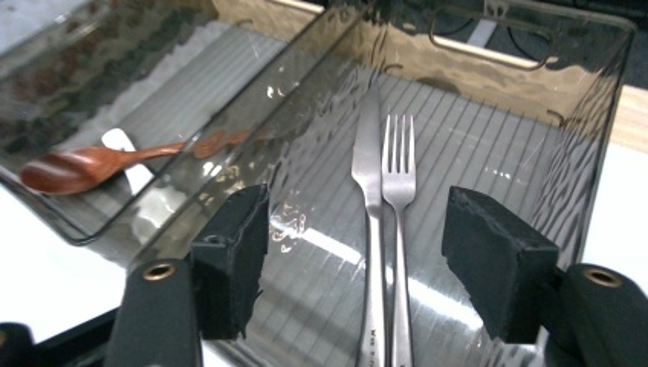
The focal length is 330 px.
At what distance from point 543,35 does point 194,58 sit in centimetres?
29.8

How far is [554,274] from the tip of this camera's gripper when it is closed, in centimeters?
6.0

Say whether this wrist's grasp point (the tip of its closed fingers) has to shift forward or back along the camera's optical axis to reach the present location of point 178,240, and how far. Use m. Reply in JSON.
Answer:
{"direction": "forward", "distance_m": 0.040}

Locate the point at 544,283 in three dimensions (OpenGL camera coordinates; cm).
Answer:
(4.6, -2.1, -6.9)

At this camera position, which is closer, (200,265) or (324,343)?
(200,265)

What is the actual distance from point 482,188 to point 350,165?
0.302 ft

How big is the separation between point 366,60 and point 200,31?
17.6 centimetres

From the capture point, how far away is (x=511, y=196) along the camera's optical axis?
0.221m

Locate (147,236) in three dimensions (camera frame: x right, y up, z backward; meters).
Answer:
(-0.090, -0.027, -0.170)

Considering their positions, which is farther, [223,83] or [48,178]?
[223,83]

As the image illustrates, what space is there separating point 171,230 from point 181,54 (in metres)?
0.233

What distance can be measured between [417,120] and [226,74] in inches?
7.13

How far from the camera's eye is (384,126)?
10.35 inches

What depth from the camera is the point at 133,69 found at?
0.284 metres

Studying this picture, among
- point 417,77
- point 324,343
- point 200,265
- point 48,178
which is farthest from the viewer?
point 417,77

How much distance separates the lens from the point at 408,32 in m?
0.268

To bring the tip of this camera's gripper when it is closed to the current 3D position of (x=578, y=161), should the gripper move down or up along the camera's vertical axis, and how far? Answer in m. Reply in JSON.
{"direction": "up", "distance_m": 0.021}

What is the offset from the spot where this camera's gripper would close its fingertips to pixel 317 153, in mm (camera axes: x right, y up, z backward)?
(-13, 31, -135)

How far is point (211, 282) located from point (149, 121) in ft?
0.870

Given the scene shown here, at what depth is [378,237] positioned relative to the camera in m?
0.213

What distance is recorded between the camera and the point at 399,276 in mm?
198

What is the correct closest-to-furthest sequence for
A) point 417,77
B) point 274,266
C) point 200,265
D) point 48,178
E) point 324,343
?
point 200,265 < point 324,343 < point 274,266 < point 48,178 < point 417,77

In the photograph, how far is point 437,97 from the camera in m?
0.275

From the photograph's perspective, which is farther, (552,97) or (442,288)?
(552,97)

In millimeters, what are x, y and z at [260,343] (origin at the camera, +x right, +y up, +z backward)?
(-35, -90, -188)

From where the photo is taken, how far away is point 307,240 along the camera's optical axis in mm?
216

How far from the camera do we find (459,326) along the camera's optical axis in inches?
7.22
